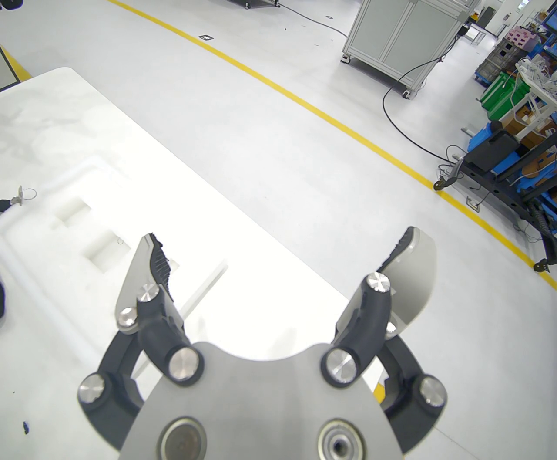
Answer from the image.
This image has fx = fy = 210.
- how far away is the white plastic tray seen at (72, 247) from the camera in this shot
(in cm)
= 28.5
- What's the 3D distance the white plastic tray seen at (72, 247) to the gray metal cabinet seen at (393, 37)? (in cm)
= 294.0
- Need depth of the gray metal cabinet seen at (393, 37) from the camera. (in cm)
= 191.9
